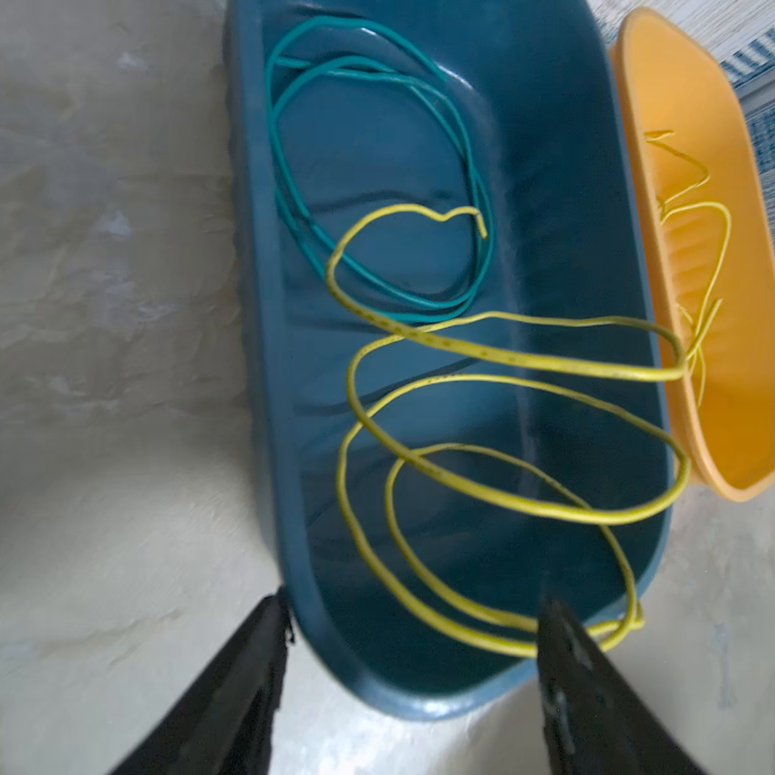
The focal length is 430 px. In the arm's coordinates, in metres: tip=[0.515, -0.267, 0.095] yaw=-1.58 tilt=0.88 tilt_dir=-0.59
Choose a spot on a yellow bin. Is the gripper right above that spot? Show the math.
Yellow bin: at (737, 434)
Going straight down, the gripper lands at: (292, 571)
Error right in the picture ~ 0.292 m
Error up in the picture ~ 0.059 m
Picture right, in the arm's axes = (cos(yaw), sin(yaw)) = (cos(-1.58), sin(-1.58)) = (-0.009, -1.000)
Picture up, in the arm's axes = (-sin(yaw), cos(yaw)) = (1.000, -0.009)
Move = error right * picture right + error up * picture up = 0.292 * (-0.009, -1.000) + 0.059 * (1.000, -0.009) = (0.056, -0.293) m
New position = tip + move = (0.515, -0.267) + (0.056, -0.293) = (0.571, -0.560) m
Distance to move = sqrt(0.056**2 + (-0.293)**2) = 0.298 m
Lined up (within 0.02 m)? 0.298 >= 0.02, so no
